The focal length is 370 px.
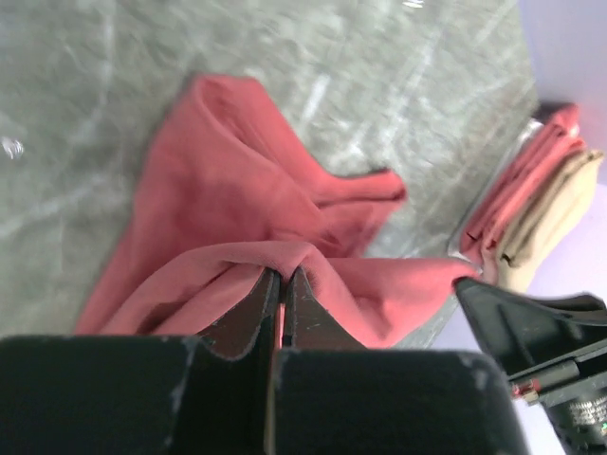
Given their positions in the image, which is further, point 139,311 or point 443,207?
point 443,207

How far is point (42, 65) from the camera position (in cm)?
14.4

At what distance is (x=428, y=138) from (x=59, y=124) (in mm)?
306

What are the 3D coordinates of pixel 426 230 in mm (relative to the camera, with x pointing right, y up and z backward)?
(156, -1, -466)

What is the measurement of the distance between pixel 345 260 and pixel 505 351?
148mm

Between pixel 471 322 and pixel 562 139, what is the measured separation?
0.335 metres

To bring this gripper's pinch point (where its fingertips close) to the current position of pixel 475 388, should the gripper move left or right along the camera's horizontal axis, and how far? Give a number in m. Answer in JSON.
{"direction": "right", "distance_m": 0.021}

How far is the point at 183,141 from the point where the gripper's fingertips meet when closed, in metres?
0.095

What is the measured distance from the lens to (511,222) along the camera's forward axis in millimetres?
490

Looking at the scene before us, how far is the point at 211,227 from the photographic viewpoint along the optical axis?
0.226 metres

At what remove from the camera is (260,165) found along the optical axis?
22.6cm

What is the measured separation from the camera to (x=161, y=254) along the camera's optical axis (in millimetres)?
214

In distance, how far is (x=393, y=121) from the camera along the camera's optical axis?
1.015 ft

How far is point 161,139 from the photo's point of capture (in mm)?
187

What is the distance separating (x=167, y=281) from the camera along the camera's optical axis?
198 millimetres

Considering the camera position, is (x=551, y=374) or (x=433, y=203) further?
(x=433, y=203)

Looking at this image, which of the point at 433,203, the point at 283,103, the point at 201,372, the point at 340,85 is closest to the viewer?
the point at 201,372

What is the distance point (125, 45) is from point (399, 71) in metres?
0.201

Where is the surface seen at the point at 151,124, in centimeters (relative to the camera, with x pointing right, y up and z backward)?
(-7.5, 5.2, -18.2)

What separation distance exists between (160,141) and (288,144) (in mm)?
82

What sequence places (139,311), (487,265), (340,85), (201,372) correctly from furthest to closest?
(487,265)
(340,85)
(139,311)
(201,372)

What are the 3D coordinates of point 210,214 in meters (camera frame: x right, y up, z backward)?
(-0.055, 0.009, -0.222)

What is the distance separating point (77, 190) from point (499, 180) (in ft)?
1.647

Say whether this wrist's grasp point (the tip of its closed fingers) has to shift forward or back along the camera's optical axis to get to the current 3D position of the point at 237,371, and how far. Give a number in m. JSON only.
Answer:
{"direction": "back", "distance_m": 0.105}

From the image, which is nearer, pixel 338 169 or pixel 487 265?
pixel 338 169

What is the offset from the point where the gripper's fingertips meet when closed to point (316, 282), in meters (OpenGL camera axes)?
(0.012, -0.005, -0.011)

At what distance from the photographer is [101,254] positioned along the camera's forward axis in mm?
198
